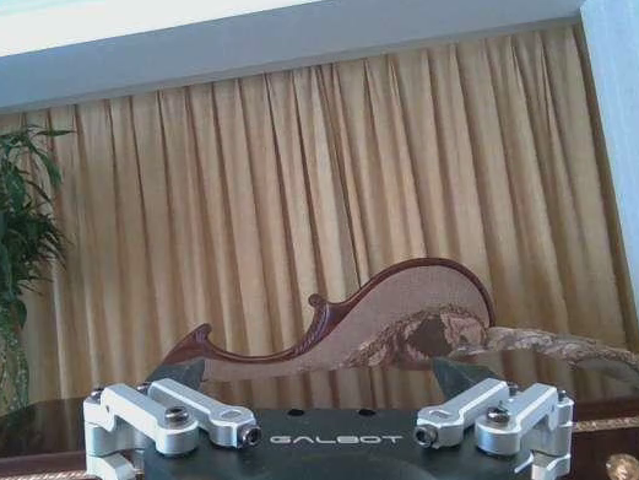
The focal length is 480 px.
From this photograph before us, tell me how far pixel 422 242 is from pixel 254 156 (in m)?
1.132

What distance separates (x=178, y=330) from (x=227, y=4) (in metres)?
1.797

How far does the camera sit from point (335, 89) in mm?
2976

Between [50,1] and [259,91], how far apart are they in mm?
1194

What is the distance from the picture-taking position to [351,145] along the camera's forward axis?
2.942m

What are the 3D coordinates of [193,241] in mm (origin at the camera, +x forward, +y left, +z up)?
(2895, 770, -8)

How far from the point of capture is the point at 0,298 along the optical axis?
2239mm

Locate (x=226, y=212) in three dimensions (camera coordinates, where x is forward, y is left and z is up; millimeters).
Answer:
(2913, 569, 164)

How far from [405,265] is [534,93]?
1450mm

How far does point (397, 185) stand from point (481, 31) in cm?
102.6

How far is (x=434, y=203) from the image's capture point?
288.5 centimetres

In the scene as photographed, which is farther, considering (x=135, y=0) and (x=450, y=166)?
(x=450, y=166)

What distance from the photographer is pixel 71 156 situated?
2971 mm

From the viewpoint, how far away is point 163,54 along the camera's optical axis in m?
2.446

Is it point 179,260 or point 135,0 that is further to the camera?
point 179,260

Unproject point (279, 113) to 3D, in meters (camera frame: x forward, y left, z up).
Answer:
(2.951, 0.249, 0.772)

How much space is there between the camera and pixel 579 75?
2.922 m

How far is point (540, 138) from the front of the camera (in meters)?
2.902

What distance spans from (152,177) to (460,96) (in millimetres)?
1937

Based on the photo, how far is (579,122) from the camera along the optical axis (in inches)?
113.82
